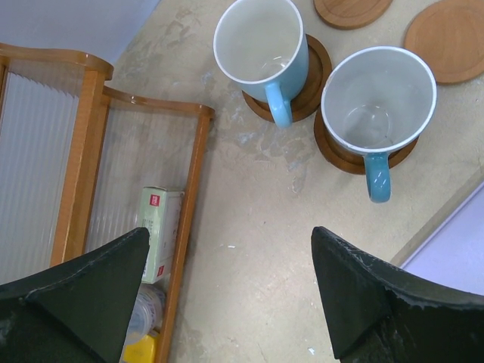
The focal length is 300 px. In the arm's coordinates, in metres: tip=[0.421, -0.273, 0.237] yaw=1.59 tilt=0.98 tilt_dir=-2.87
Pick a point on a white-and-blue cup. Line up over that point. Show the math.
White-and-blue cup: at (379, 98)
Going straight down, the gripper lands at: (299, 222)
Error right in the picture ≈ 0.089 m
Error up in the picture ≈ 0.126 m
Picture right, in the arm's axes = (cos(yaw), sin(yaw)) = (cos(1.59), sin(1.59)) = (-0.019, 1.000)
Picture up, in the arm's axes = (-sin(yaw), cos(yaw)) = (-1.000, -0.019)
Move = error right × picture right + error up × picture up = 0.089 × (-0.019, 1.000) + 0.126 × (-1.000, -0.019) = (-0.128, 0.087) m
Target = tip + move = (0.421, -0.273) + (-0.128, 0.087) = (0.293, -0.186) m
Length of the move = √((-0.128)² + 0.087²) = 0.155 m
Lined up already (within 0.02 m)? 0.155 ≥ 0.02, so no
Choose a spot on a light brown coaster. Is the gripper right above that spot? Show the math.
Light brown coaster: at (306, 102)
Going straight down, the gripper lands at: (299, 222)
Error right in the picture ≈ 0.014 m
Error up in the picture ≈ 0.139 m
Picture right, in the arm's axes = (cos(yaw), sin(yaw)) = (cos(1.59), sin(1.59)) = (-0.019, 1.000)
Picture up, in the arm's axes = (-sin(yaw), cos(yaw)) = (-1.000, -0.019)
Move = error right × picture right + error up × picture up = 0.014 × (-0.019, 1.000) + 0.139 × (-1.000, -0.019) = (-0.139, 0.011) m
Target = tip + move = (0.421, -0.273) + (-0.139, 0.011) = (0.282, -0.262) m
Length of the move = √((-0.139)² + 0.011²) = 0.139 m
Lined up (within 0.02 m)? 0.139 ≥ 0.02, so no
